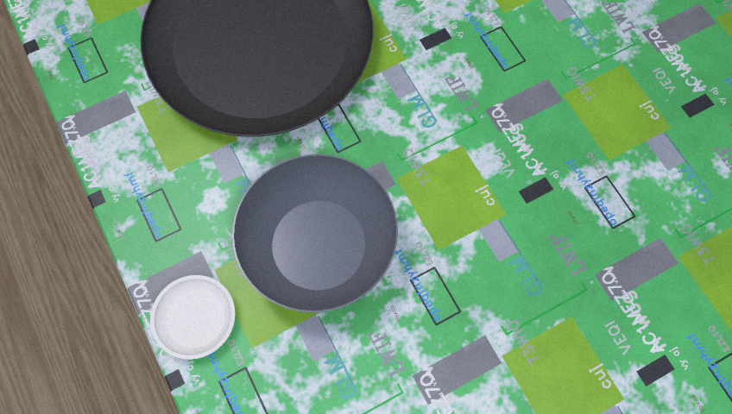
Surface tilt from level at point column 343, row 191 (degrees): 49
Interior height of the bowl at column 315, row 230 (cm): 3.9
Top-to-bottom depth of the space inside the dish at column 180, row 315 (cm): 0.9
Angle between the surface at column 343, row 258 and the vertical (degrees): 90
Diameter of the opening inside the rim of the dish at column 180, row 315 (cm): 6.0
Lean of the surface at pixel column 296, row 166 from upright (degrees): 21
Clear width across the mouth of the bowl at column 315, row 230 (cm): 12.5
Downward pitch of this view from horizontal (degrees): 70
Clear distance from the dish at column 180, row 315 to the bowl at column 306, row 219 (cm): 2.7
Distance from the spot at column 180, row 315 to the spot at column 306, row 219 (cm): 12.6
